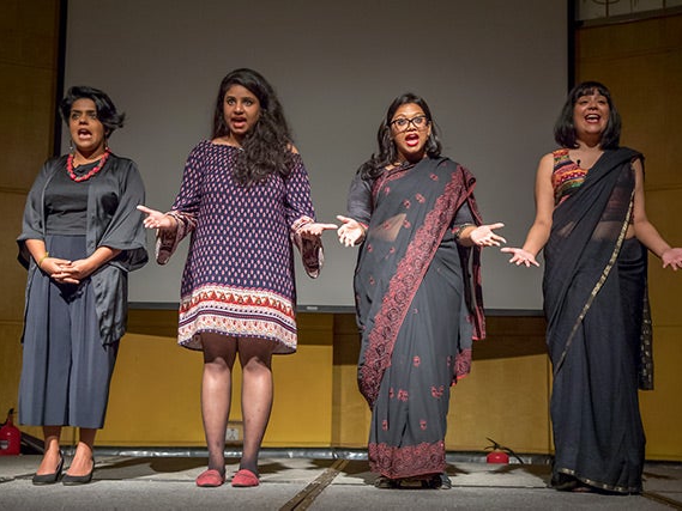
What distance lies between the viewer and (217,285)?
2.77 metres

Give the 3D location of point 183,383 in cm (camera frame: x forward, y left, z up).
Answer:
(462, 84, -68)

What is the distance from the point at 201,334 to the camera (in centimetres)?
283

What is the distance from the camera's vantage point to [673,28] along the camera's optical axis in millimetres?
4550

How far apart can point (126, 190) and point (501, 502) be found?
1.59 metres

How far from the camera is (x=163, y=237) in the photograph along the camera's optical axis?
9.39ft

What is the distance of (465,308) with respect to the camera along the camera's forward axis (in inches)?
115

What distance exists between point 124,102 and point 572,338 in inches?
110

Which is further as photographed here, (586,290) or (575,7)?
(575,7)

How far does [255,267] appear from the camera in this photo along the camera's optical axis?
281 cm

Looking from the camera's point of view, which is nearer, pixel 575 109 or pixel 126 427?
pixel 575 109

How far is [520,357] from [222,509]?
2730 millimetres

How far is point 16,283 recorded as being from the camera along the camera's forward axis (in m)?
4.57

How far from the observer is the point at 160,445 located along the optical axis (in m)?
4.58

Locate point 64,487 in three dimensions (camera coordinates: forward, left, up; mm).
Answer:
(2676, 855, -718)

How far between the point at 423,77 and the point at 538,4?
2.38ft

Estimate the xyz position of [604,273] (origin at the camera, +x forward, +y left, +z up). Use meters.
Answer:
(2.85, -0.87, -0.06)

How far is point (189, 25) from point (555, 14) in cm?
194

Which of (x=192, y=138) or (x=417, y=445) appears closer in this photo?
(x=417, y=445)

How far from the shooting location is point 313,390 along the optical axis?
15.2 feet

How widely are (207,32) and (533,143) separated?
1.82 m
